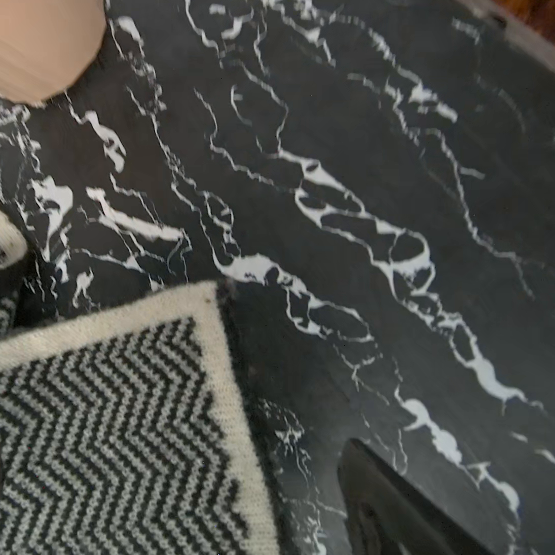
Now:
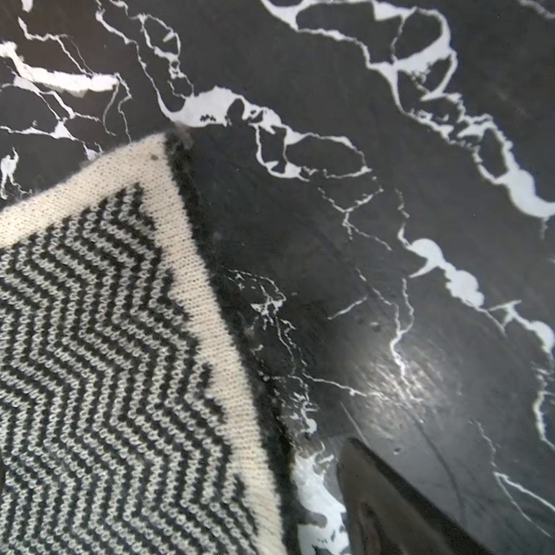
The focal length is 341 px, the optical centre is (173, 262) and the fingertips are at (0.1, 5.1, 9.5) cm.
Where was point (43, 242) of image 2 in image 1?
[106, 350]
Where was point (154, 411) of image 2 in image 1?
[185, 518]
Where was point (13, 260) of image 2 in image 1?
[78, 362]
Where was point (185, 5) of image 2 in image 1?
[239, 193]
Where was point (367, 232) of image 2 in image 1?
[371, 387]
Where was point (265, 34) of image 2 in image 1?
[297, 225]
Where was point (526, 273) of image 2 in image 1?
[493, 441]
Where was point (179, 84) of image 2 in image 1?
[230, 247]
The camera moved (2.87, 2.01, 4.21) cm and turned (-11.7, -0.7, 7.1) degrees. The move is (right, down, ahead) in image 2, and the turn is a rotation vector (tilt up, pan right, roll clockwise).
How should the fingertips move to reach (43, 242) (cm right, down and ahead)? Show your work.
Same point in image 1: (106, 350)
Lens distortion: small
With the camera's turn undone = (106, 350) rotated by (11.7, 0.7, -7.1) degrees = (119, 286)
Parallax in x = 119 - 43 = 76 px
Pixels from centre = 119 - 173 = -54 px
Depth = (focal length * move right - pixels from centre * move ahead) / parallax = (341 * 2.87 - (-54) * 4.21) / 76 = (978.67 - (-227.34)) / 76 = 1206.01 / 76 = 15.9 cm
Right of the camera = (x - centre x) * depth / focal length = (43 - 173) * 15.9 / 341 = -6.1 cm
Down from the camera = (y - centre y) * depth / focal length = (242 - 262) * 15.9 / 341 = -0.9 cm
Offset = (right, down, depth) - fingertips = (-6.1, -0.9, 15.9) - (0.1, 5.1, 9.5) = (-6.2, -6.0, 6.4) cm
Between the fingers? no
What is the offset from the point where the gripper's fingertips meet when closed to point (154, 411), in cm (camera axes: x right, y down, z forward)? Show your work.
Same point in image 1: (185, 518)
Lens distortion: small
With the camera's turn undone = (185, 518) rotated by (11.7, 0.7, -7.1) degrees = (211, 420)
Parallax in x = 211 - 154 = 57 px
Pixels from centre = 211 - 173 = 38 px
Depth = (focal length * move right - pixels from centre * move ahead) / parallax = (341 * 2.87 - 38 * 4.21) / 57 = (978.67 - 159.98) / 57 = 818.69 / 57 = 14.4 cm
Right of the camera ≈ -0.8 cm
Down from the camera ≈ 5.9 cm
Offset = (right, down, depth) - fingertips = (-0.8, 5.9, 14.4) - (0.1, 5.1, 9.5) = (-0.9, 0.8, 4.9) cm
Between the fingers? no
